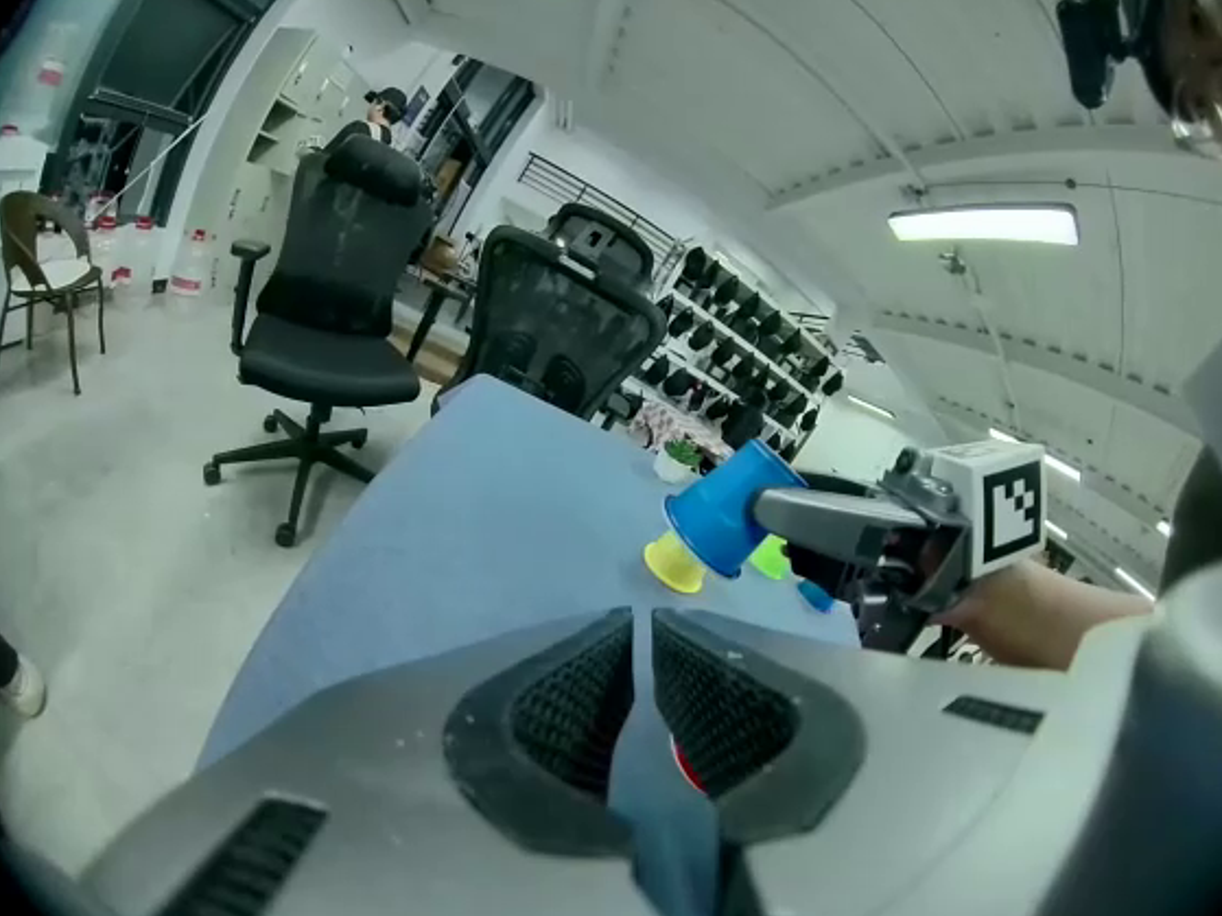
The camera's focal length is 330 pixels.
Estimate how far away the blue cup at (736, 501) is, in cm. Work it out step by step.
True size ≈ 7.5 cm
Opposite edges: (689, 549), (779, 460)
Apparent size = √((779 − 689)² + (549 − 460)²) = 127 px
Depth = focal length × true size ÷ apparent size = 330 × 7.5 ÷ 127 = 19.5 cm
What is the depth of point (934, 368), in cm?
319.0
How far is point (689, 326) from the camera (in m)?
2.47
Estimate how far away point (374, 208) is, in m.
0.82
